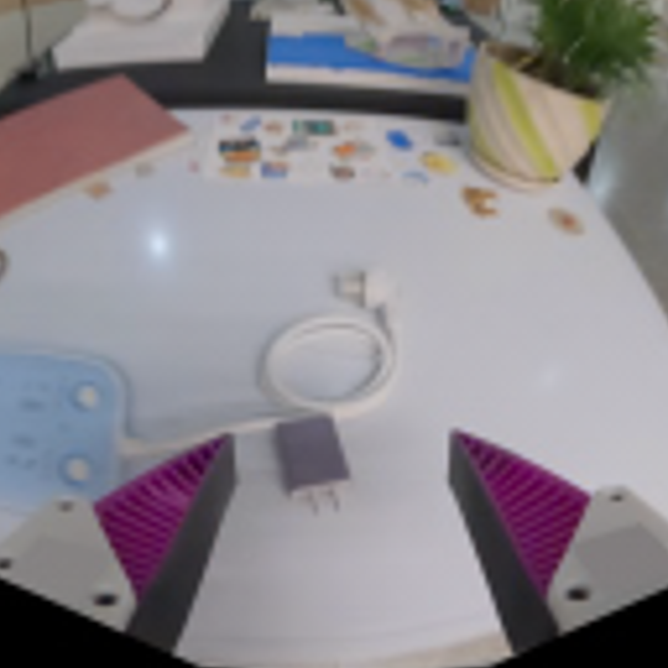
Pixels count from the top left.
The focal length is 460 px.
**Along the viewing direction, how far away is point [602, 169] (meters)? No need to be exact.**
2.40 meters.

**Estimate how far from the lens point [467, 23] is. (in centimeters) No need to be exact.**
It's 110 centimeters away.

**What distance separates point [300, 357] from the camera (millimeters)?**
Roughly 341 millimeters from the viewpoint.

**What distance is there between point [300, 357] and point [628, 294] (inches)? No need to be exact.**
approx 14 inches

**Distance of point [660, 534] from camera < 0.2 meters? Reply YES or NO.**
YES

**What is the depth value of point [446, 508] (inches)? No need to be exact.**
11 inches.

